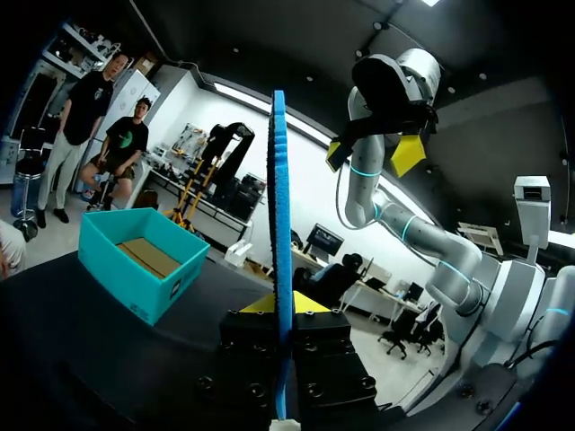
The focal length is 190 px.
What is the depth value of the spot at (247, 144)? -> About 86.9 in
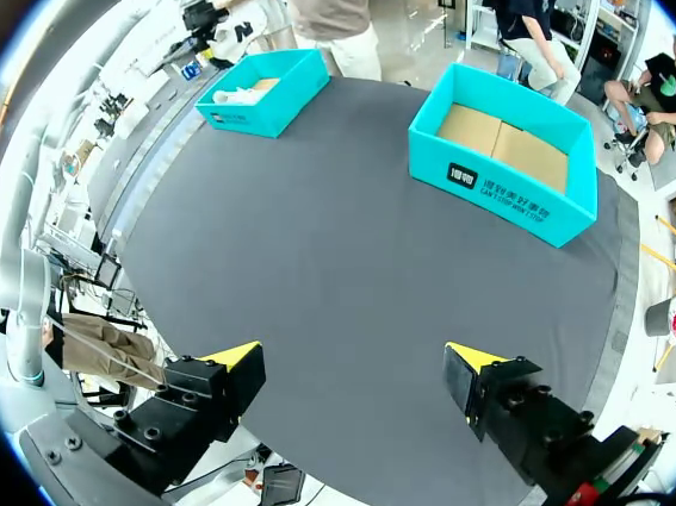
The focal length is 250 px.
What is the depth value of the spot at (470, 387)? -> About 3.3 in
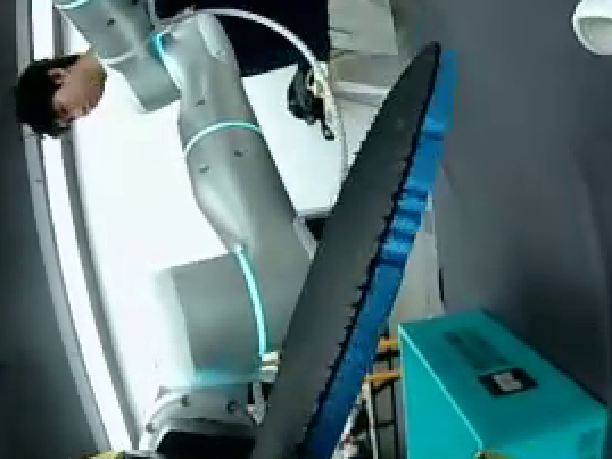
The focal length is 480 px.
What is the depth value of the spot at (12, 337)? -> About 110.9 in
